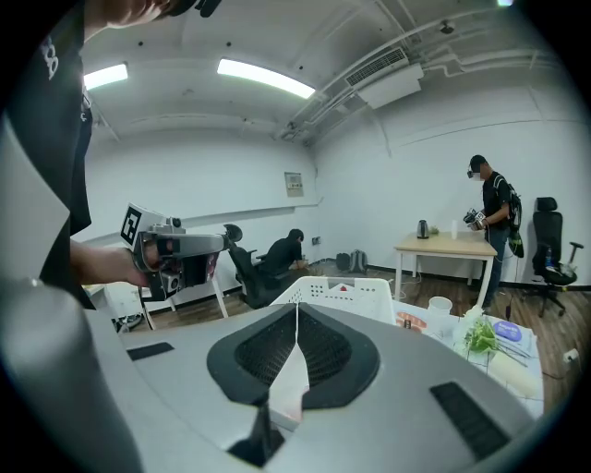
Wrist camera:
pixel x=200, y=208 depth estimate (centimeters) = 204.8
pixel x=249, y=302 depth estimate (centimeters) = 135.0
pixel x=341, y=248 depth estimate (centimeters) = 307.5
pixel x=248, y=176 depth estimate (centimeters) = 246.6
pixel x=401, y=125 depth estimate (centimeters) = 156.8
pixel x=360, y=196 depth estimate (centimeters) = 248.3
